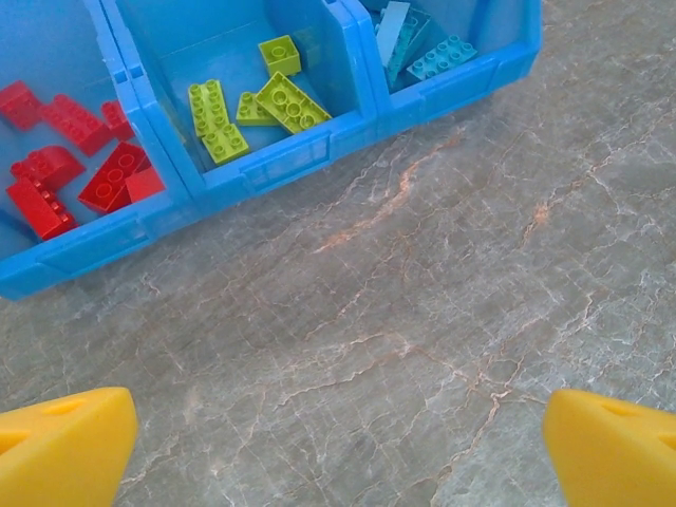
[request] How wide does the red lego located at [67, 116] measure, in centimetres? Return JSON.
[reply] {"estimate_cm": 3}
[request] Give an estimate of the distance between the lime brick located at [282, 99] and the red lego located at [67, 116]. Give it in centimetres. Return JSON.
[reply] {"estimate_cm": 20}
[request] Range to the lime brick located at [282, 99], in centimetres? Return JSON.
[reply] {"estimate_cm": 36}
